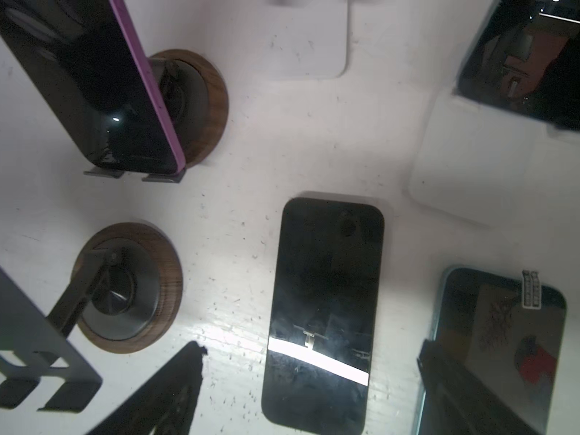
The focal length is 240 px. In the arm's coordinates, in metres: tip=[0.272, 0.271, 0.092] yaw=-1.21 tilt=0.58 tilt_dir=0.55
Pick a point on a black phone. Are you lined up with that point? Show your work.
Black phone: pixel (324, 309)
Spot straight below the gripper: (327, 306)
Offset right in the picture ≈ -0.003 m
Offset up in the picture ≈ -0.002 m
Picture right, in the arm's axes = (cos(yaw), sin(yaw)) = (cos(-1.21), sin(-1.21)) = (0.353, -0.936)
Picture up, in the arm's axes = (-sin(yaw), cos(yaw)) = (0.936, 0.353)
Move = offset right × picture right + offset up × picture up = -0.003 × (0.353, -0.936) + (-0.002) × (0.936, 0.353) = (-0.003, 0.002) m
Goal = tip + move = (0.272, 0.271) + (-0.003, 0.002) = (0.269, 0.273) m
Length of the move = √((-0.003)² + 0.002²) = 0.004 m
Lined up (within 0.02 m)? 0.004 < 0.02, so yes
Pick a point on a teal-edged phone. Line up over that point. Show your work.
Teal-edged phone: pixel (501, 331)
Spot straight below the gripper: (327, 306)
Offset right in the picture ≈ 0.108 m
Offset up in the picture ≈ -0.010 m
Picture right, in the arm's axes = (cos(yaw), sin(yaw)) = (cos(-1.21), sin(-1.21)) = (0.353, -0.936)
Picture up, in the arm's axes = (-sin(yaw), cos(yaw)) = (0.936, 0.353)
Move = offset right × picture right + offset up × picture up = 0.108 × (0.353, -0.936) + (-0.010) × (0.936, 0.353) = (0.029, -0.105) m
Goal = tip + move = (0.272, 0.271) + (0.029, -0.105) = (0.301, 0.166) m
Length of the move = √(0.029² + (-0.105)²) = 0.109 m
Already lined up (within 0.02 m)? 0.109 ≥ 0.02, so no
